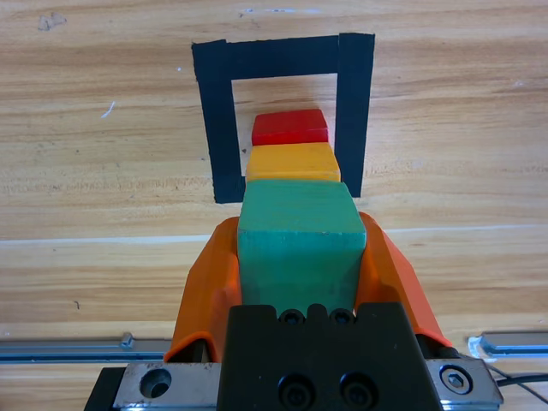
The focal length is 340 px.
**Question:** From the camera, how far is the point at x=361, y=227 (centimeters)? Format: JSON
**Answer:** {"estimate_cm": 10.9}

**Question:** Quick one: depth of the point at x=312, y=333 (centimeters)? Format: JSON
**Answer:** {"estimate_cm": 7.3}

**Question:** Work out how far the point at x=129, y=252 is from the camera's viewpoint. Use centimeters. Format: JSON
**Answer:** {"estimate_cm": 26.4}

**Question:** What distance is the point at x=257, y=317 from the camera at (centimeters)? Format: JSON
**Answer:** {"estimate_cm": 7.7}

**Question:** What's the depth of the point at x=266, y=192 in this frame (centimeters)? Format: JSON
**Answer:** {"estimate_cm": 12.7}

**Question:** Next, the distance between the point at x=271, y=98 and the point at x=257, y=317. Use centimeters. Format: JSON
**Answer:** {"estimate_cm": 15.6}

